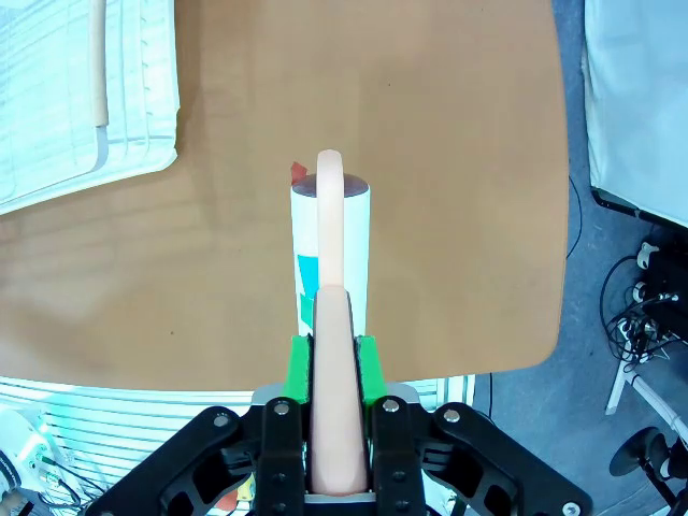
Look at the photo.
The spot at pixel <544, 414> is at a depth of 1309 mm.
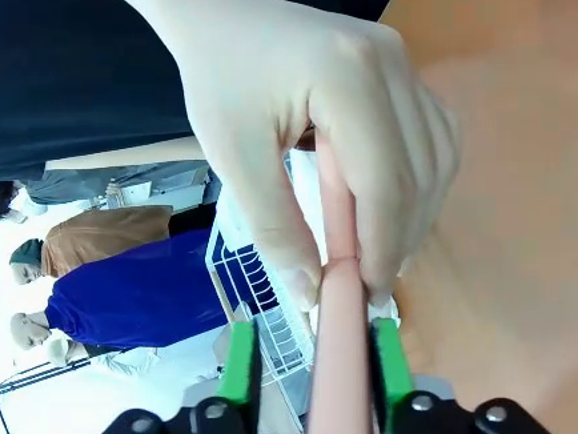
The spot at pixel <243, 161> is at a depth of 215 mm.
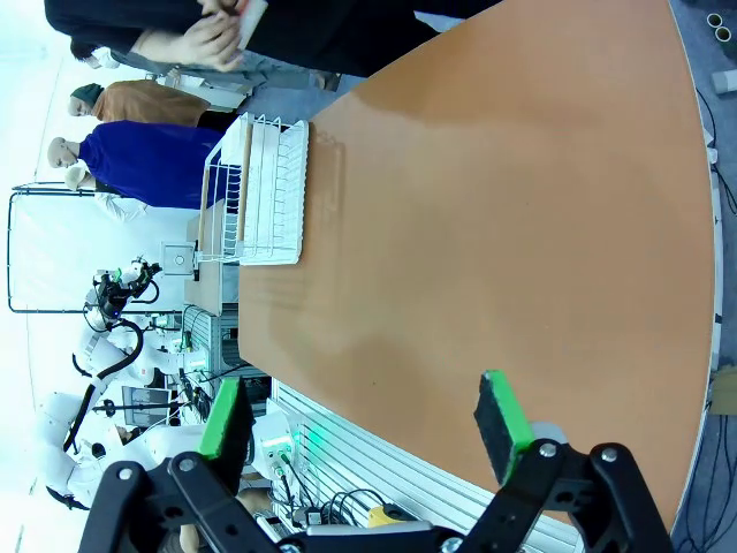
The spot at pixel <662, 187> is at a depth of 297 mm.
